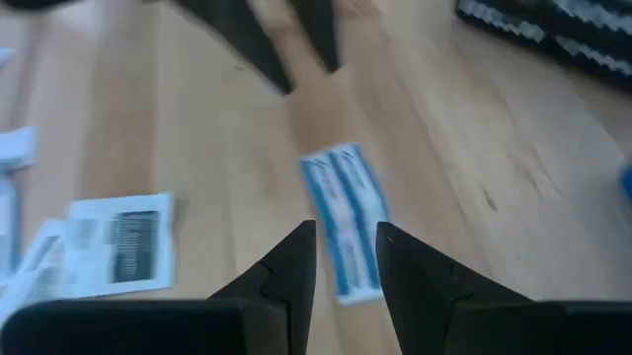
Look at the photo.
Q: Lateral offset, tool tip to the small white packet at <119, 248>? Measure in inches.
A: It's 4.5in to the left.
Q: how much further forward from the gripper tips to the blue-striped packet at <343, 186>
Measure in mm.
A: 66mm forward.
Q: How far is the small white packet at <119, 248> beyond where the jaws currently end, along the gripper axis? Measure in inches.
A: Estimated 1.8in.
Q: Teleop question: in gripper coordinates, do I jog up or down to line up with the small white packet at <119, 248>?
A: Move down.
